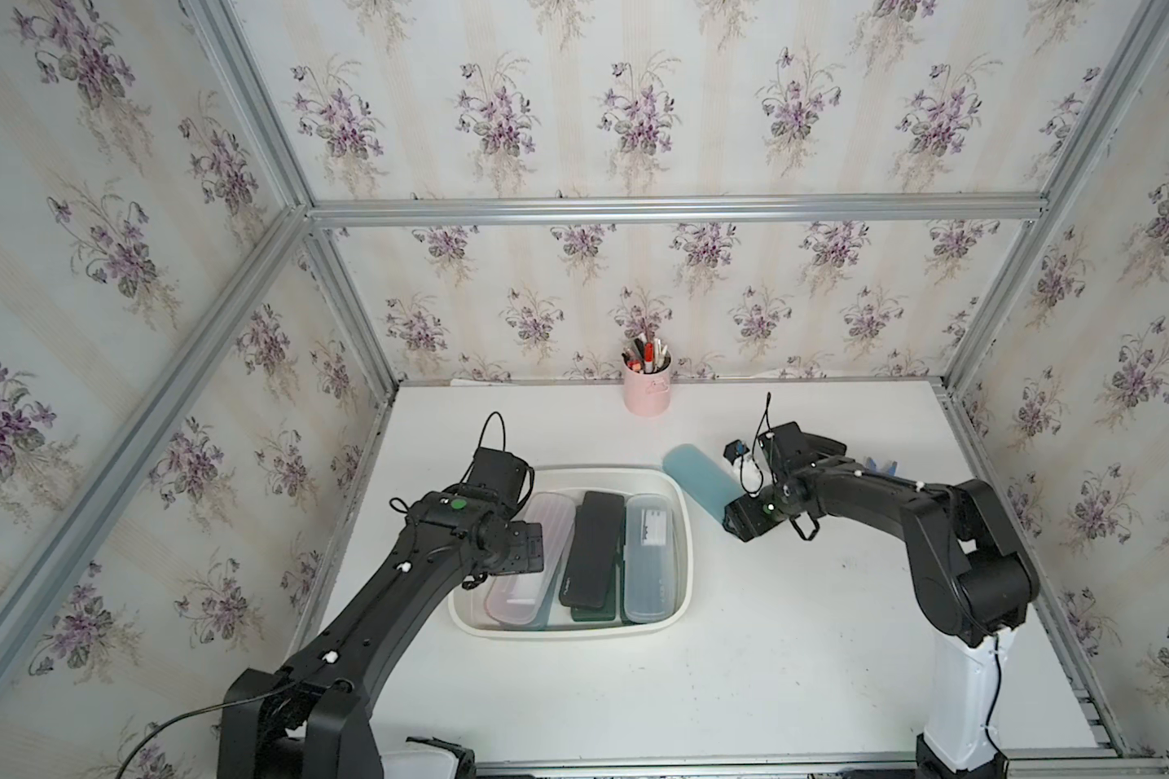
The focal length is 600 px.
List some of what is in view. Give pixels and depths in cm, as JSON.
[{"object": "black pencil case", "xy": [595, 532], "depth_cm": 95.5}]
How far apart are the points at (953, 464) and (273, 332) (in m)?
1.195
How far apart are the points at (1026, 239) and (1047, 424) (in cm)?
31.6
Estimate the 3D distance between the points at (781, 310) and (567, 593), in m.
0.669
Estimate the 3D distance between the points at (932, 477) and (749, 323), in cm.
44.7
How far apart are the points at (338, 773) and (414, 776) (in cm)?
19.8
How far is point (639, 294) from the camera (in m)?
1.127
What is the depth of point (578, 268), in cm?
107.7
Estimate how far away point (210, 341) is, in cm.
72.9
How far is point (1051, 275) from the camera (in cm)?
100.1
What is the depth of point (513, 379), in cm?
125.3
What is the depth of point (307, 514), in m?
0.994
